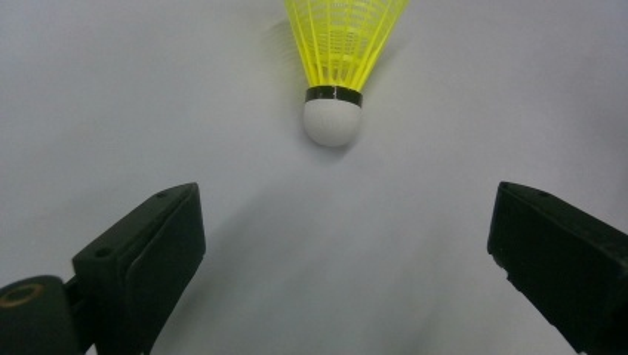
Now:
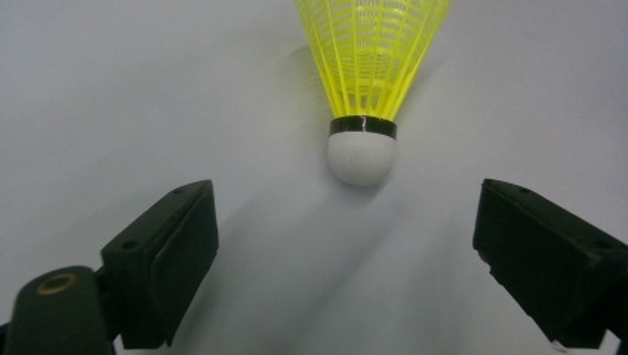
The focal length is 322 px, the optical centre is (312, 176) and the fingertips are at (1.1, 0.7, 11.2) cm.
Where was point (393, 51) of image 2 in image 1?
[361, 30]
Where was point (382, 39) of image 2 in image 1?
[352, 19]
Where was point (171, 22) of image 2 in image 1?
out of view
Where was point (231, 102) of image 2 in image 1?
[218, 70]
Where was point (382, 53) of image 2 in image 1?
[353, 32]
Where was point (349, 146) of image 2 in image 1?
[322, 111]
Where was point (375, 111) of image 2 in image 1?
[344, 82]
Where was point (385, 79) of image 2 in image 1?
[354, 54]
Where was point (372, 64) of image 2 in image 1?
[343, 41]
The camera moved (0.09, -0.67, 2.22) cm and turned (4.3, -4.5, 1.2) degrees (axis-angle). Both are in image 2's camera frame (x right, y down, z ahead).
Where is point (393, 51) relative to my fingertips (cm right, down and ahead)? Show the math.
In image 1: (361, 30)
Lens distortion: small
With the camera's turn undone = (361, 30) rotated by (-4.3, 4.5, -1.2) degrees = (383, 55)
Disparity in x = 383 − 393 = -10 px
Pixels from centre = 383 − 312 = 71 px
Depth = (focal length × move right − pixels from centre × move ahead) ÷ disparity = (322 × 0.09 − 71 × 2.22) ÷ (-10) = (28.98 − 157.62) ÷ (-10) = -128.64 ÷ (-10) = 12.9 cm
Right of the camera = (x − centre x) × depth ÷ focal length = (393 − 312) × 12.9 ÷ 322 = 3.2 cm
Down from the camera = (y − centre y) × depth ÷ focal length = (51 − 176) × 12.9 ÷ 322 = -5.0 cm
From the fingertips = (right, down, depth) − fingertips = (3.2, -5.0, 12.9) − (1.1, 0.7, 11.2) = (2.1, -5.7, 1.7) cm
Between the fingers? no
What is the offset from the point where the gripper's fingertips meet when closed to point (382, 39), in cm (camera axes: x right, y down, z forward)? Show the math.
In image 1: (352, 19)
Lens distortion: small
With the camera's turn undone = (352, 19) rotated by (-4.3, 4.5, -1.2) degrees = (373, 45)
Disparity in x = 373 − 382 = -9 px, too small to triangulate
Depth ≈ 11.8 cm
Right of the camera = (x − centre x) × depth ÷ focal length = (382 − 312) × 11.8 ÷ 322 = 2.6 cm
Down from the camera = (y − centre y) × depth ÷ focal length = (39 − 176) × 11.8 ÷ 322 = -5.0 cm
From the fingertips = (right, down, depth) − fingertips = (2.6, -5.0, 11.8) − (1.1, 0.7, 11.2) = (1.5, -5.7, 0.6) cm
Between the fingers? no
